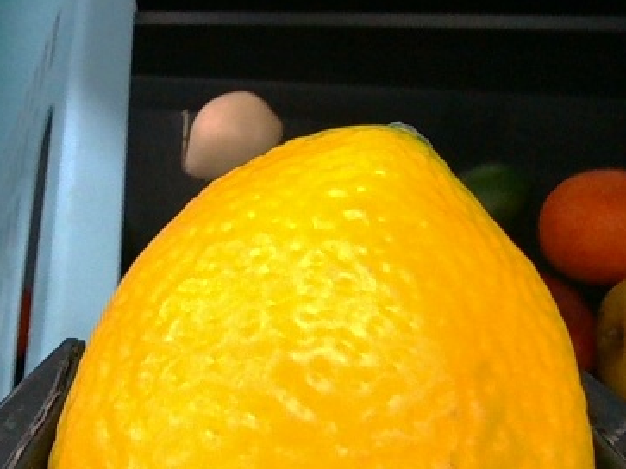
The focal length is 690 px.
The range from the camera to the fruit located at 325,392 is 65mm.
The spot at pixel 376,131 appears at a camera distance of 85mm.
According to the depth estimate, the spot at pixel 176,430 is 64mm from the camera.
